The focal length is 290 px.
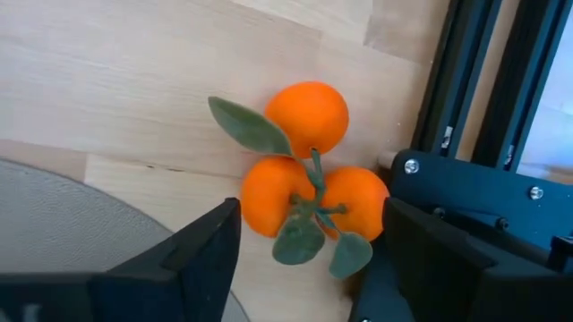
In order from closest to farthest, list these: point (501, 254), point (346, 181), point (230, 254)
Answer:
point (501, 254) < point (230, 254) < point (346, 181)

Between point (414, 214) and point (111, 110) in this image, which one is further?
point (111, 110)

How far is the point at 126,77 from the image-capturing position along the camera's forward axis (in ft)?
0.475

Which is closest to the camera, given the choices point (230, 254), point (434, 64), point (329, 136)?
point (230, 254)

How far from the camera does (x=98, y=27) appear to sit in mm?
139

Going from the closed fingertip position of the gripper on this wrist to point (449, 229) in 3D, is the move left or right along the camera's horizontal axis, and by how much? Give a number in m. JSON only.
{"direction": "right", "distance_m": 0.033}

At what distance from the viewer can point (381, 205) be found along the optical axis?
15.1 cm

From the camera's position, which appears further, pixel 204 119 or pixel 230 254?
pixel 204 119

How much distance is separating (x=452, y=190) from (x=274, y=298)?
12.9cm

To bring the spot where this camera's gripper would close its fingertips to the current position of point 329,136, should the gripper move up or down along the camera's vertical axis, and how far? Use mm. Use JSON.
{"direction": "up", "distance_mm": 30}

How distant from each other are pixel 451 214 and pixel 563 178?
125 mm

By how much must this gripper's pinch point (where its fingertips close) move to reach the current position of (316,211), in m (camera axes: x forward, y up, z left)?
(0.032, -0.005, -0.004)

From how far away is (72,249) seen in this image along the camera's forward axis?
6.07 inches

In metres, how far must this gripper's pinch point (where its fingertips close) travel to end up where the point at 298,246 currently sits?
0.046

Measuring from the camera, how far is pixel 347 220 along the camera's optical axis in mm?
150

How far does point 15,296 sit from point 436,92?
196 mm

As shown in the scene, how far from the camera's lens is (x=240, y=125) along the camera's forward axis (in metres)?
0.116

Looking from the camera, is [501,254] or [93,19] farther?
[93,19]

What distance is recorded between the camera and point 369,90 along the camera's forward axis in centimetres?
17.1

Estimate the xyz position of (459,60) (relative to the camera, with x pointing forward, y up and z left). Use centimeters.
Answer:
(16.9, 5.9, -10.2)

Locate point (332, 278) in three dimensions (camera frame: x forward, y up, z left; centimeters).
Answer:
(19.0, -7.6, -3.1)

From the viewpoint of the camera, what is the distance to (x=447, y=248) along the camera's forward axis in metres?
0.070

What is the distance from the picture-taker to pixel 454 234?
0.073m

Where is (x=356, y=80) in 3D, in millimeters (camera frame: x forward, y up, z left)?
(169, 47, -41)

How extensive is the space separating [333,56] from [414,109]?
0.062 m

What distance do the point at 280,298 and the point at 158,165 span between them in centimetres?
11.1

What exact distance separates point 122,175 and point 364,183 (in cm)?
12.7
